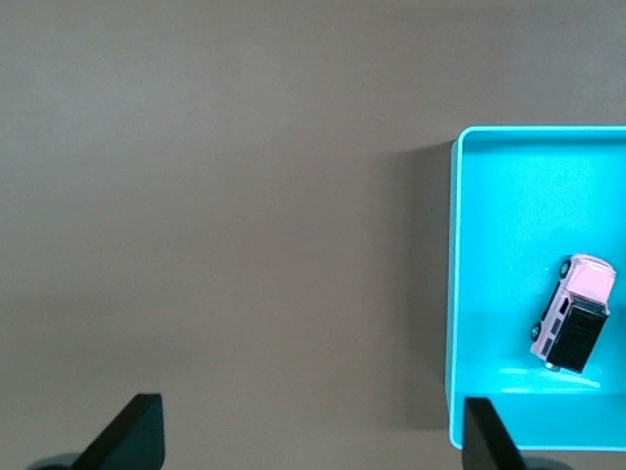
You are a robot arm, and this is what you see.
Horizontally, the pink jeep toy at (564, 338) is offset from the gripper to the right.
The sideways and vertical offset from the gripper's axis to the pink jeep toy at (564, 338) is 237 millimetres right and 105 millimetres down.
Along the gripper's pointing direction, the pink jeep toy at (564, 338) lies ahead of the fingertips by 359 millimetres.
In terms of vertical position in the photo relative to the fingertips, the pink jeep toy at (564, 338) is further up.
